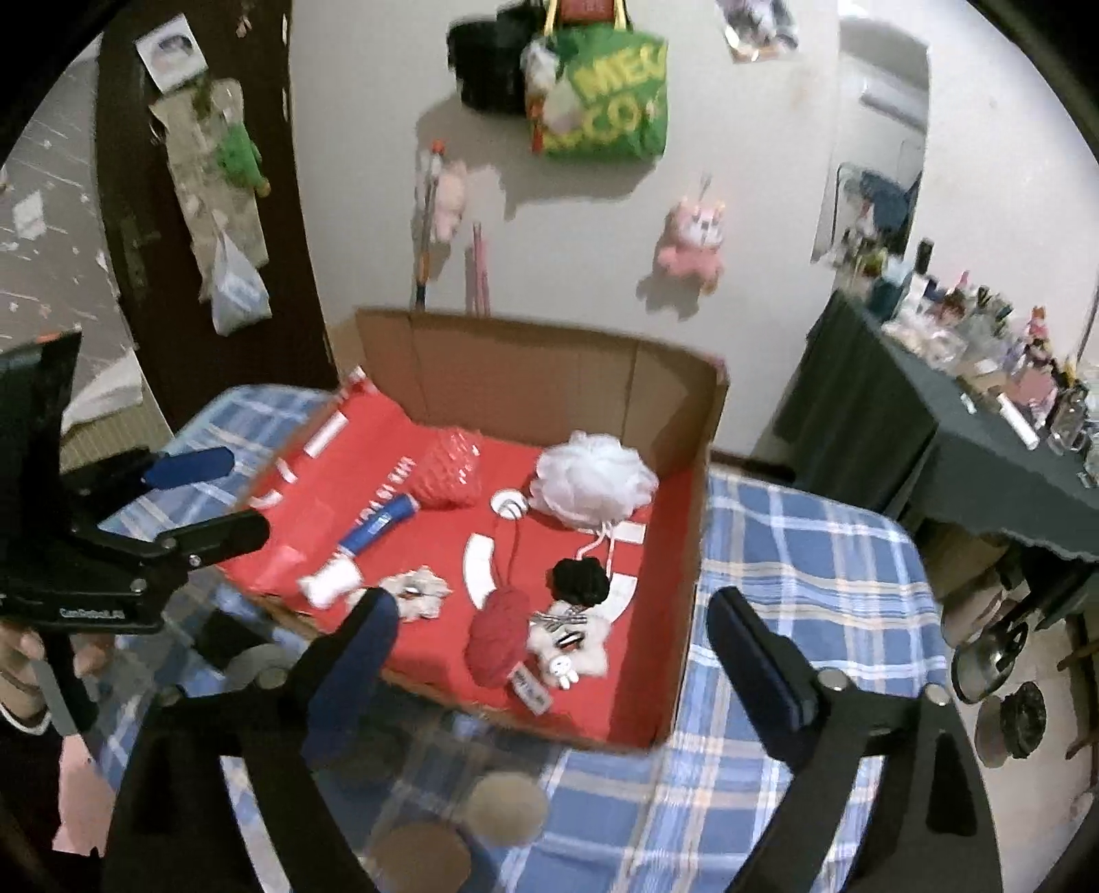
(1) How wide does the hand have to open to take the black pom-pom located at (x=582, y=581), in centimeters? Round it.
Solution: 4 centimeters
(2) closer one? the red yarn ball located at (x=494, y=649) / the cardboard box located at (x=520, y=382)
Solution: the red yarn ball
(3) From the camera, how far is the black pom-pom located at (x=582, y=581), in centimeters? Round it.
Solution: 29 centimeters
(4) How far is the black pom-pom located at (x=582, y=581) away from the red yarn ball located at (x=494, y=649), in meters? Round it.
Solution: 0.08 meters
